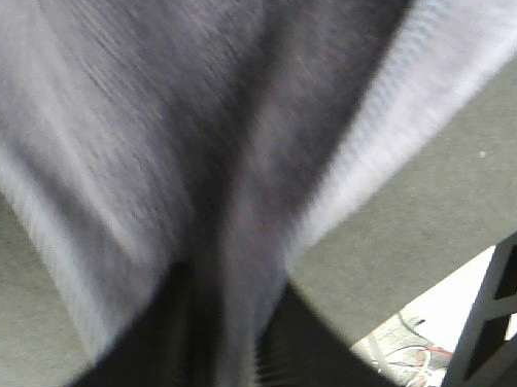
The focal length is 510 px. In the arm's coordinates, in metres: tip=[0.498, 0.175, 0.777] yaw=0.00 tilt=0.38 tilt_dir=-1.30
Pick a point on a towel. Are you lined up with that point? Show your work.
Towel: at (202, 95)
Going straight down, the gripper lands at: (208, 213)
Offset right in the image: about -0.001 m
Offset up in the image: about 0.032 m
Image right, in the arm's axes = (cos(yaw), sin(yaw)) = (cos(0.00), sin(0.00)) = (1.000, 0.000)
Image up, in the arm's axes = (-sin(yaw), cos(yaw)) = (0.000, 1.000)
Move = offset right * image right + offset up * image up = -0.001 * (1.000, 0.000) + 0.032 * (0.000, 1.000) = (-0.001, 0.032) m
New position = tip + move = (0.498, 0.175) + (-0.001, 0.032) = (0.497, 0.207) m
Distance to move = sqrt((-0.001)^2 + 0.032^2) = 0.032 m
Lined up (within 0.02 m)? 0.032 >= 0.02, so no
